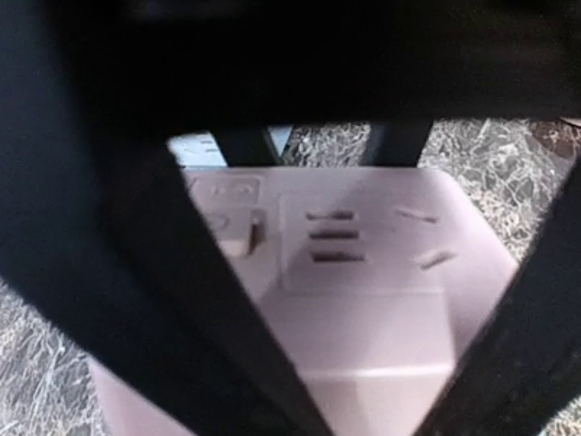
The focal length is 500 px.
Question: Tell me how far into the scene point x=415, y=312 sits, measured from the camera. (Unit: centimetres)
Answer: 5.6 cm

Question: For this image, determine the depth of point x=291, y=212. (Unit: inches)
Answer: 2.8 in

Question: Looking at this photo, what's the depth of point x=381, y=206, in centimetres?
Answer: 7.2 cm

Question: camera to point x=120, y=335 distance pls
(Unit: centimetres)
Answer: 3.5 cm

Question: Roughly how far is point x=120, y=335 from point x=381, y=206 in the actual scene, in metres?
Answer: 0.046 m

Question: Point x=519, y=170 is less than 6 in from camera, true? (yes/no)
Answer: No

